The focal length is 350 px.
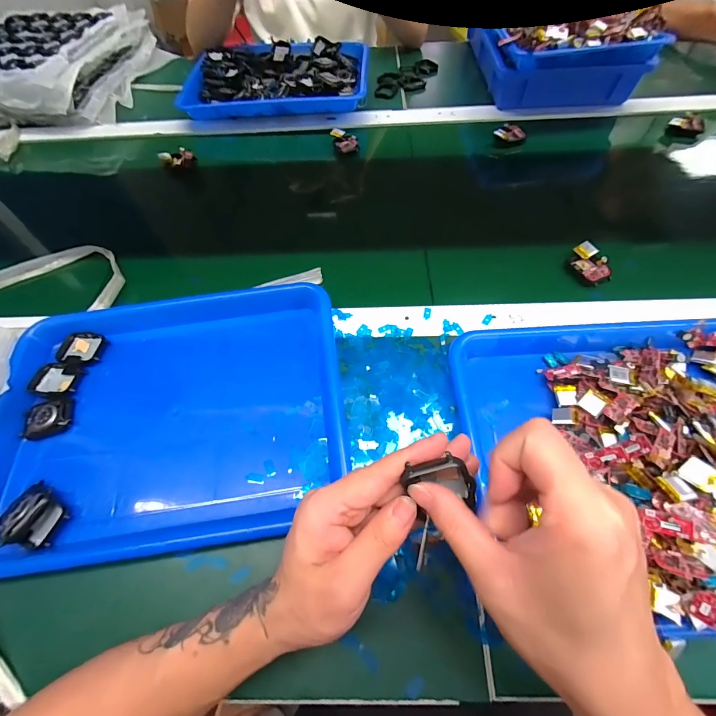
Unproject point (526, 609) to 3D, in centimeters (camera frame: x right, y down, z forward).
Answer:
(7.3, 10.9, 15.1)

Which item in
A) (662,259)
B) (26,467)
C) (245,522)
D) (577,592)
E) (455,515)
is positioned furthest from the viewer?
(662,259)

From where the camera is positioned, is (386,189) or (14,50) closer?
(14,50)

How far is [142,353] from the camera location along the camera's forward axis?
15.09 inches

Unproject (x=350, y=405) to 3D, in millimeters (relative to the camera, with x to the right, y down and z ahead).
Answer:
(-8, 47, 349)

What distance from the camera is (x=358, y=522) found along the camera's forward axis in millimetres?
203

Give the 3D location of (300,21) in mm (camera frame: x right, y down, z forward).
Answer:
(-126, -744, 768)

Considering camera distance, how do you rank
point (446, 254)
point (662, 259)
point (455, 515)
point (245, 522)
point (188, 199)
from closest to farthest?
point (455, 515)
point (245, 522)
point (446, 254)
point (188, 199)
point (662, 259)

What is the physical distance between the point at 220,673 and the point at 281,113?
2.364 ft

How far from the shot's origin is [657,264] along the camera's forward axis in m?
1.056

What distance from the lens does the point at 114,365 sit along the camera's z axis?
37.7 centimetres

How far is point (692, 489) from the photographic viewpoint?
0.822ft

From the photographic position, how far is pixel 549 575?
14.5 centimetres

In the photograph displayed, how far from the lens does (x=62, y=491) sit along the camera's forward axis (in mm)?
317

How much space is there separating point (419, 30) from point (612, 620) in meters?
0.964

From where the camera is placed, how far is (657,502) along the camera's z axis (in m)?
0.256

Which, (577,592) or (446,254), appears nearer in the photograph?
(577,592)

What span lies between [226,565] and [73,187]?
1.095 m

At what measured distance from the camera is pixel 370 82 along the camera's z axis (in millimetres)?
654

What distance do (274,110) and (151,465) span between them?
23.09 inches

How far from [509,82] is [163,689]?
0.816m

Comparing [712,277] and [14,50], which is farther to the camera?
[712,277]

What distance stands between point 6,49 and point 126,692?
96.5 cm
